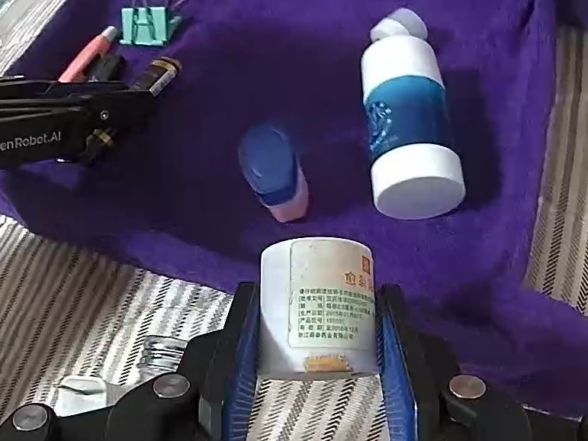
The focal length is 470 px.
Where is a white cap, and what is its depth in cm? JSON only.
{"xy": [417, 179], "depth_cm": 16.7}
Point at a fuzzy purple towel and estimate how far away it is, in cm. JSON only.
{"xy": [281, 14], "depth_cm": 28.1}
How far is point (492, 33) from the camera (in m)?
0.23
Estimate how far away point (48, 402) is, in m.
0.18
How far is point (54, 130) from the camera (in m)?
0.16
